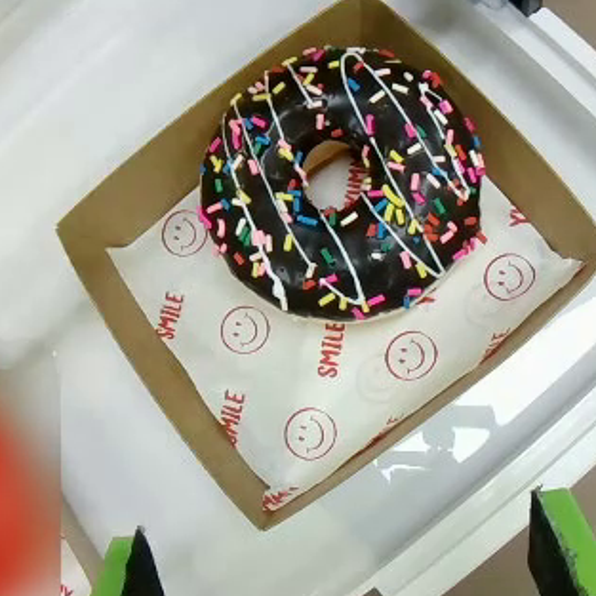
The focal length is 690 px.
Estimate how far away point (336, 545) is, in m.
0.232
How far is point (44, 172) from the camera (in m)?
0.274
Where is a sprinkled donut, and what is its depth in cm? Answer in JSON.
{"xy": [358, 259], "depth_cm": 21.1}
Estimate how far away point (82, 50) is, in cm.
28.1
